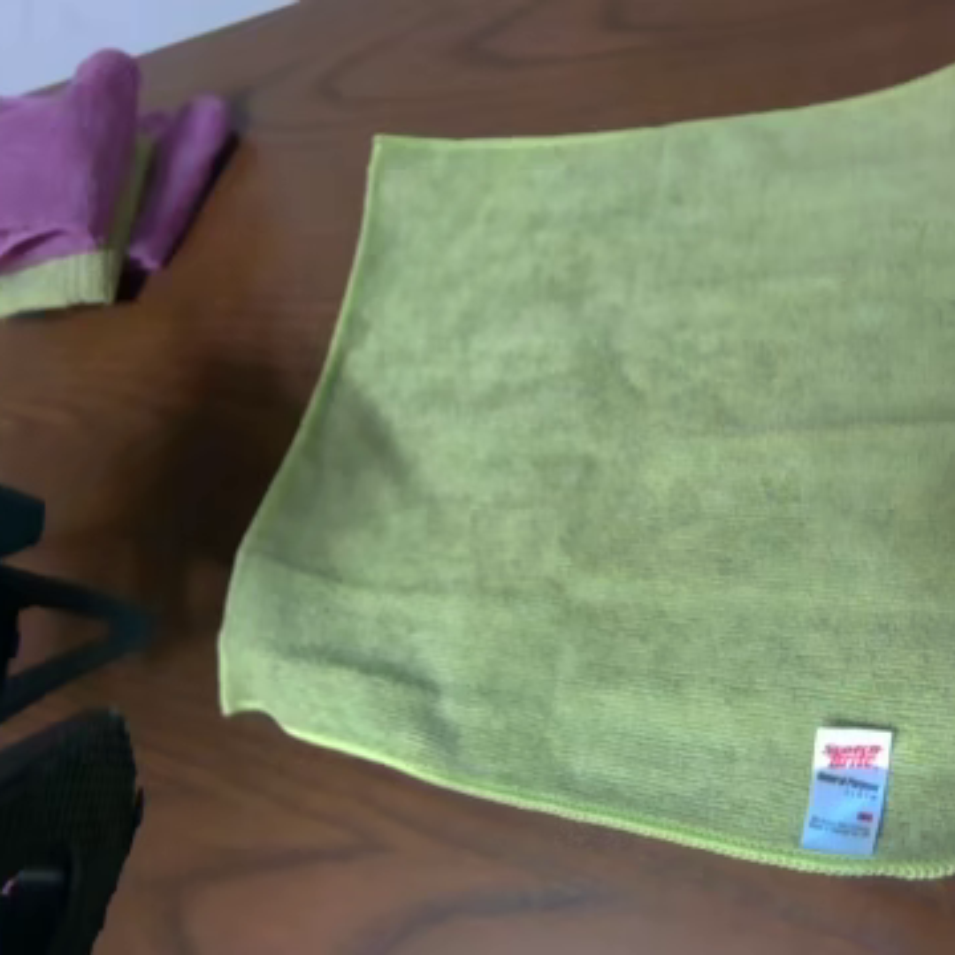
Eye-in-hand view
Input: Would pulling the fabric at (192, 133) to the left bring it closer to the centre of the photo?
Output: No
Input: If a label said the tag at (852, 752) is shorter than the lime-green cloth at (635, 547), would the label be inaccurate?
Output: No
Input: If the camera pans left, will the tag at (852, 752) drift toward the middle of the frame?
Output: No
